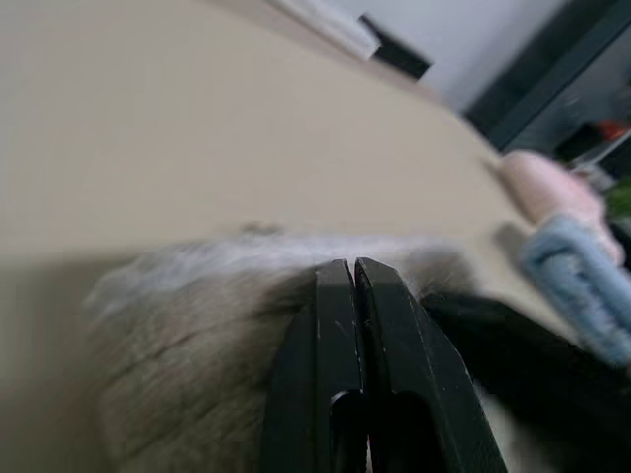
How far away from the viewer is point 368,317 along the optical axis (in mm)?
72

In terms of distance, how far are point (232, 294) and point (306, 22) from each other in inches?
19.88

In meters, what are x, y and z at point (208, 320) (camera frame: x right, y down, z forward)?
(-0.022, 0.017, 0.078)

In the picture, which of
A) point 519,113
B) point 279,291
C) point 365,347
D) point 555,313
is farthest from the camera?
point 519,113

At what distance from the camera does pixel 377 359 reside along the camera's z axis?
0.064 meters

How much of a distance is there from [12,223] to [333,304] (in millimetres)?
85

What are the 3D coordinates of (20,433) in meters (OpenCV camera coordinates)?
(-0.054, 0.035, 0.069)

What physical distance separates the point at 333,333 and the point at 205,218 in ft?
0.287

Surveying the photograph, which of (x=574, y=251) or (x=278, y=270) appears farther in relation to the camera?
(x=574, y=251)

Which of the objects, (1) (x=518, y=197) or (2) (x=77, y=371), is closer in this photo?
(2) (x=77, y=371)

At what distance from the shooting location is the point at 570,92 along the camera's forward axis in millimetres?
955

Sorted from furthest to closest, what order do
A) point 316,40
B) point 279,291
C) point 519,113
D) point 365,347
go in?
1. point 519,113
2. point 316,40
3. point 279,291
4. point 365,347

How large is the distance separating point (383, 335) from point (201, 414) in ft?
0.118

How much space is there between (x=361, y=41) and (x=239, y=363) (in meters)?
0.551

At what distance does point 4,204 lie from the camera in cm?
9.9

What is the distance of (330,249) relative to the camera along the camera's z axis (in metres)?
0.111

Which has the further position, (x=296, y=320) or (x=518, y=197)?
(x=518, y=197)

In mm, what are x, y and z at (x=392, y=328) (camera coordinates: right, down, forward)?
(13, 16, 68)

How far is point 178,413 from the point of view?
0.069 metres

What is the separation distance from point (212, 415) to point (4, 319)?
0.159ft

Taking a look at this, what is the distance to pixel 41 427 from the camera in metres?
0.070

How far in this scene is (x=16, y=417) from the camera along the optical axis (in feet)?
0.229

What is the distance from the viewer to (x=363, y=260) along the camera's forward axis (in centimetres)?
9.3
